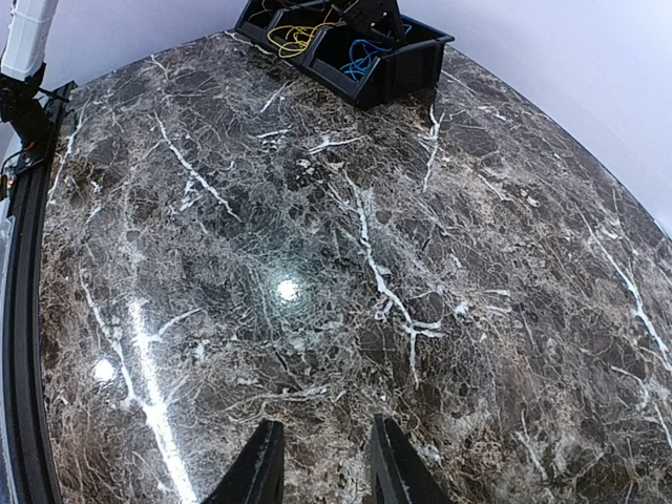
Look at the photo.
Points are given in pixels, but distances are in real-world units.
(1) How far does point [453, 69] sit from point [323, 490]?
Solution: Best guess: 587 millimetres.
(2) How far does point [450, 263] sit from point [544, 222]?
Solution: Best guess: 128 millimetres.
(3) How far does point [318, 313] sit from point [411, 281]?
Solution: Best guess: 83 millimetres.
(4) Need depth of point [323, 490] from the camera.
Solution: It's roughly 212 millimetres from the lens.
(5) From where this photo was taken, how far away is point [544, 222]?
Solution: It's roughly 333 millimetres from the lens.
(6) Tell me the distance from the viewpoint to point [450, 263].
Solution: It's roughly 310 millimetres from the lens.
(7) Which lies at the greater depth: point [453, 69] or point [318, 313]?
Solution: Point [453, 69].
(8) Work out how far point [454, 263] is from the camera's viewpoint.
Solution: Roughly 310 millimetres.
